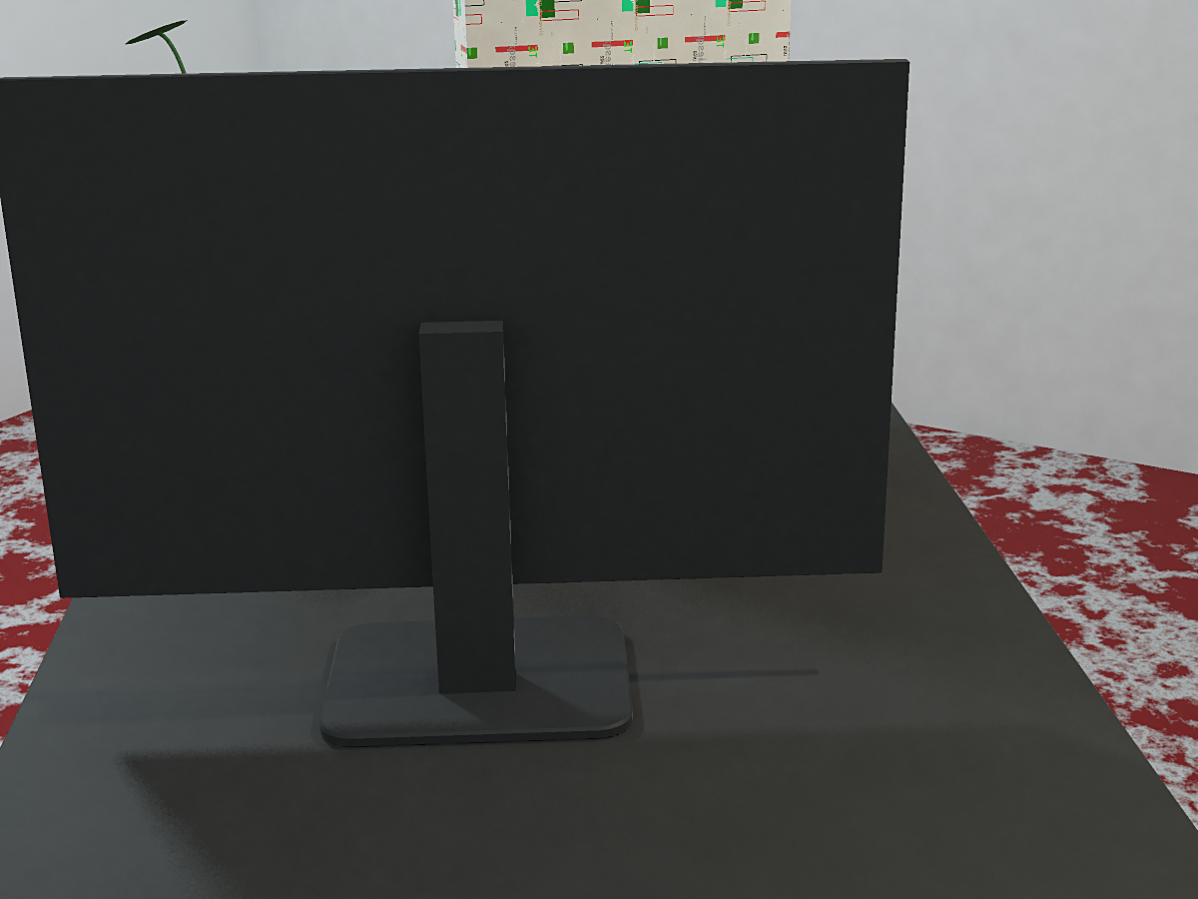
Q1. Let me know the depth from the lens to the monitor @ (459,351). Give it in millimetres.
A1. Roughly 1092 mm

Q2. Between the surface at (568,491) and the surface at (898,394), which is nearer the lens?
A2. The surface at (568,491)

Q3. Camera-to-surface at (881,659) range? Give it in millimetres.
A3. Roughly 1244 mm

